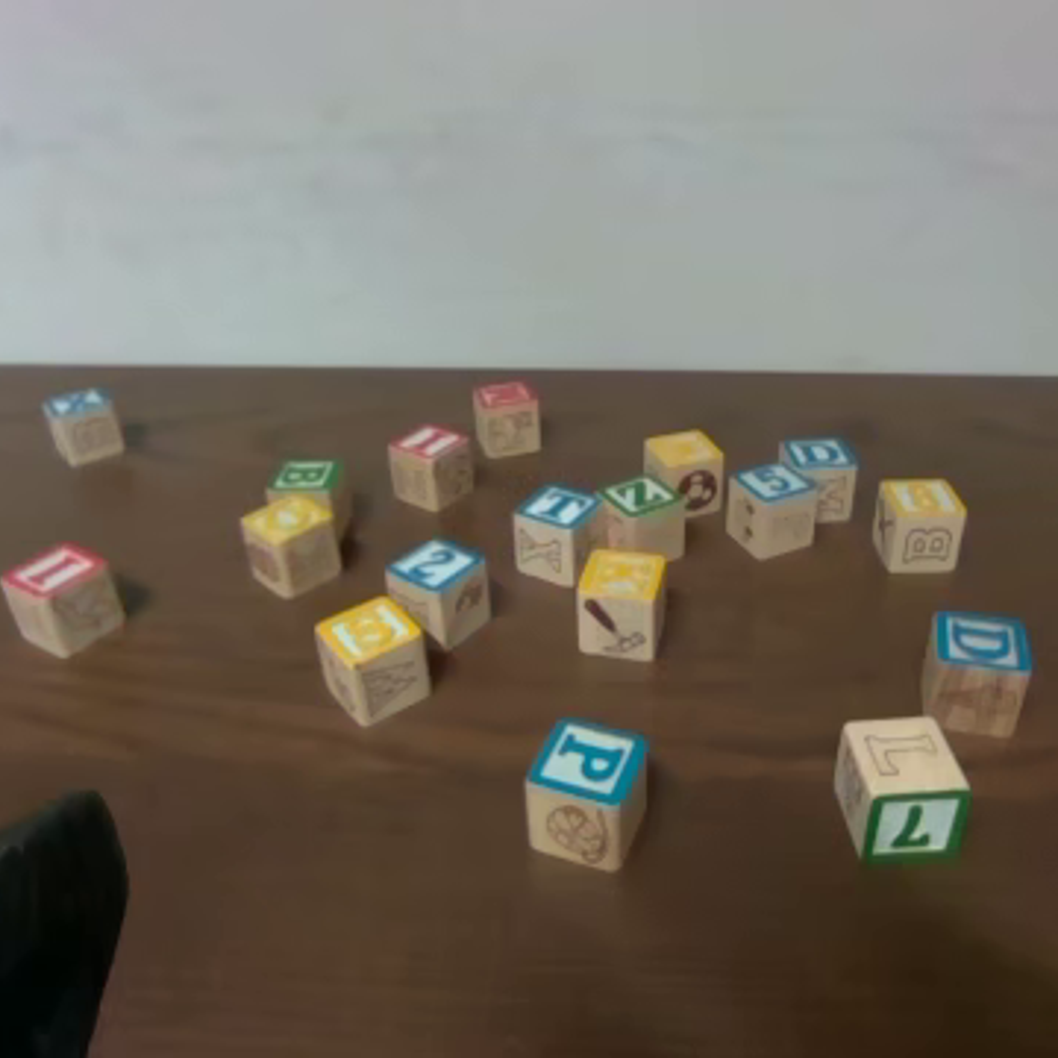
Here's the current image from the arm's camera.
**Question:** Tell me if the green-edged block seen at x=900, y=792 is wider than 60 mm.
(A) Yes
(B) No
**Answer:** (B) No

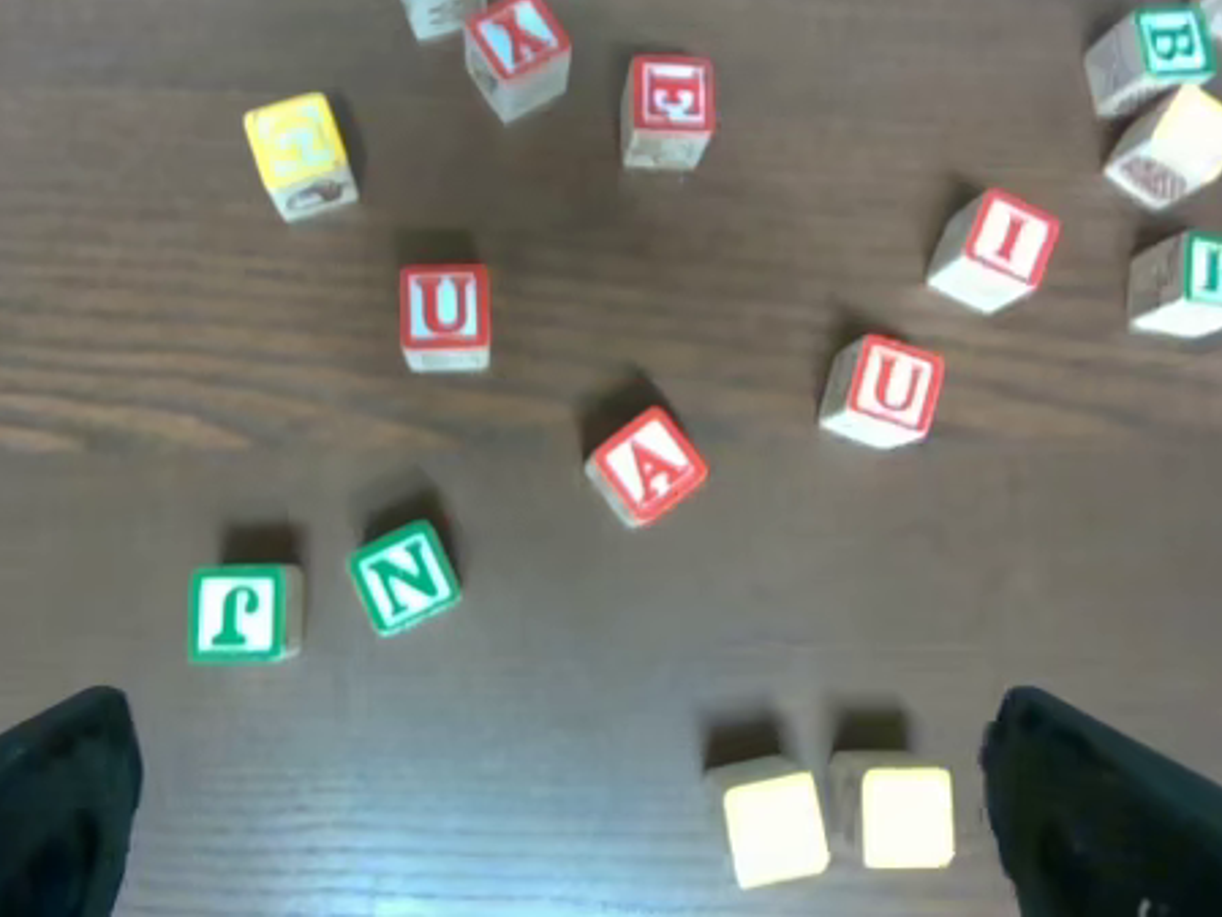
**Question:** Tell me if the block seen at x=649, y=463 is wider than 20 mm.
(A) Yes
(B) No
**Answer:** (A) Yes

